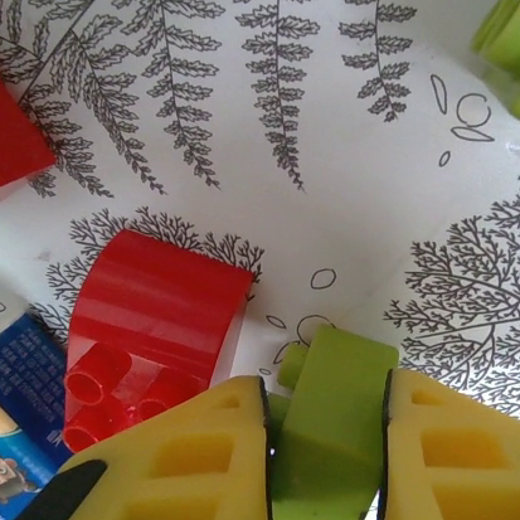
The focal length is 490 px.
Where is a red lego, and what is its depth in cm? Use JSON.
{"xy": [154, 316], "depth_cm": 9.9}
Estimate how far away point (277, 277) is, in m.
0.107
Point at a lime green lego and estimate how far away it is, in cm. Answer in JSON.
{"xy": [343, 373], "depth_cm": 9.8}
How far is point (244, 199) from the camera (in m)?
0.101
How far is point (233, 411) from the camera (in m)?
0.076
